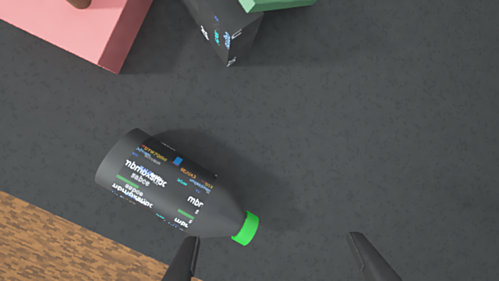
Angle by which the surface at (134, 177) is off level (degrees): 0°
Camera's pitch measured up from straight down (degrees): 8°
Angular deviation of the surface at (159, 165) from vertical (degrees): 55°
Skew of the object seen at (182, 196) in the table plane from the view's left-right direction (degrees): 33°
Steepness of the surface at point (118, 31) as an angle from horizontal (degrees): 90°
